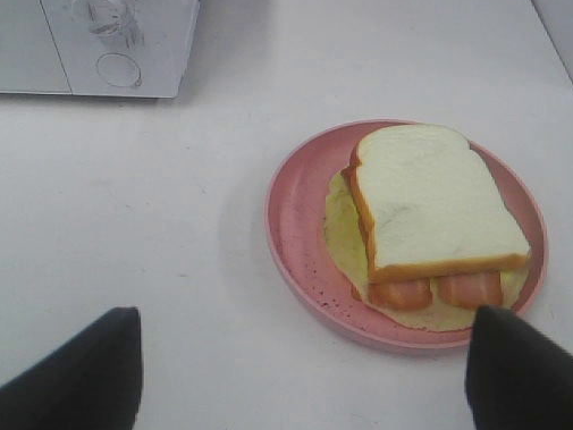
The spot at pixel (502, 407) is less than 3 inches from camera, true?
nope
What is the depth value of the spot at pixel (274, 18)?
24.7 inches
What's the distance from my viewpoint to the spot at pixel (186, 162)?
19.2 inches
